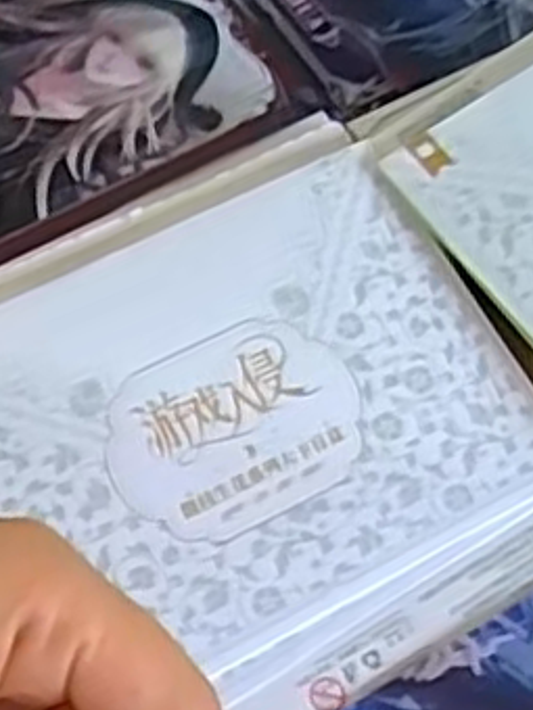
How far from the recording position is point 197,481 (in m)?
0.343

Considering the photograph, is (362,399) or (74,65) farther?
(74,65)

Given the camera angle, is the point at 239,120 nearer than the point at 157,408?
No

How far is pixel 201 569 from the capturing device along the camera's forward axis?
13.11 inches

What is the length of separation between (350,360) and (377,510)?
0.047 metres

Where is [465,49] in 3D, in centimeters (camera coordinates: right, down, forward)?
(7.1, -11.0, 44.8)

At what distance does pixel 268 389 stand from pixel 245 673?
84 millimetres

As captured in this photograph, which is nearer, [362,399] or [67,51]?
[362,399]

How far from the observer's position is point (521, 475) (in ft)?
1.191

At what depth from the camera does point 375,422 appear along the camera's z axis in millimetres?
360

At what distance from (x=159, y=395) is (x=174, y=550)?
0.046 m

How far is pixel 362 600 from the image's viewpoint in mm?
339

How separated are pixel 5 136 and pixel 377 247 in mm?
131

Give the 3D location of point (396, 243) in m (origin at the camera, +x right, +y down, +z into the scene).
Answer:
(0.040, -0.035, 0.387)

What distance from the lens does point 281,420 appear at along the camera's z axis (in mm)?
354

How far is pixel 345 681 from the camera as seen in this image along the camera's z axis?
0.330 m

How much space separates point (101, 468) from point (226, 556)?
43 millimetres

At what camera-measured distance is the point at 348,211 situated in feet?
1.272

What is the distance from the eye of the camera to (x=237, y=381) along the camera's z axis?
1.172 feet

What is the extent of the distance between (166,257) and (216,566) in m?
0.099

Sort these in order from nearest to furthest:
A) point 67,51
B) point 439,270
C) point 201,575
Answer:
point 201,575, point 439,270, point 67,51

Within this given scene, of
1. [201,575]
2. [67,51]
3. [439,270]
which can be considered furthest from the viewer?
[67,51]

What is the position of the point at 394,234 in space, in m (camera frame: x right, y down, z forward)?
(0.040, -0.038, 0.388)
